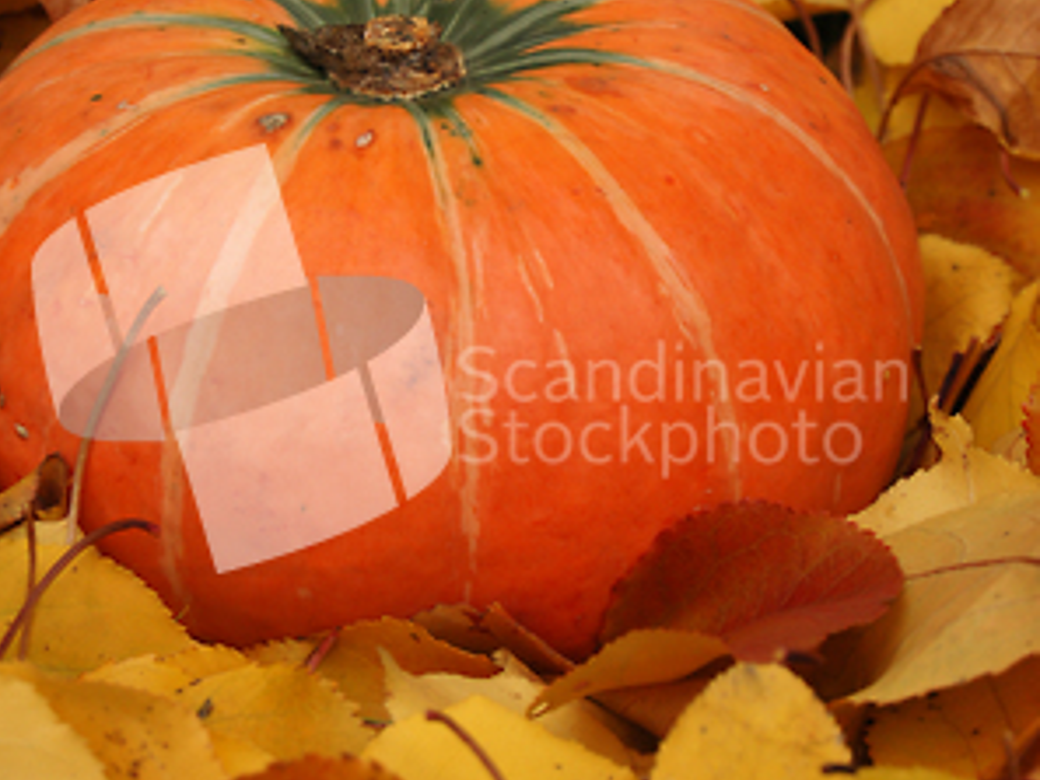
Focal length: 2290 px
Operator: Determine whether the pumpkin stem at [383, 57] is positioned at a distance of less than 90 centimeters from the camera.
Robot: yep
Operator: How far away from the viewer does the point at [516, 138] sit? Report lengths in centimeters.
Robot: 38.7 centimeters
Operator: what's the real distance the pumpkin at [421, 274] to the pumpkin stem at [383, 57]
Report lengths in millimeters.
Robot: 57 millimeters
